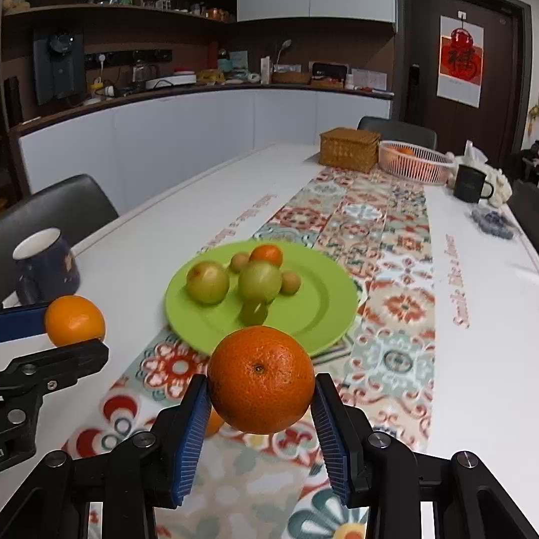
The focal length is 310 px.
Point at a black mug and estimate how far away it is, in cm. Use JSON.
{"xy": [471, 181], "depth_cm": 64.9}
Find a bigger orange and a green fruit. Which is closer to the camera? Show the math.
Bigger orange: at (260, 373), depth ~ 10.2 cm
Green fruit: at (207, 278), depth ~ 32.6 cm
Comparison: 10.2 < 32.6
Closer: bigger orange
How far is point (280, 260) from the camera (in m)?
0.39
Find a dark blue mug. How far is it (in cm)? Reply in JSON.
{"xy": [44, 258], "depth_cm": 31.9}
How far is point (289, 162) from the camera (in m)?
0.88
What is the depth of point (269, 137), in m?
1.90
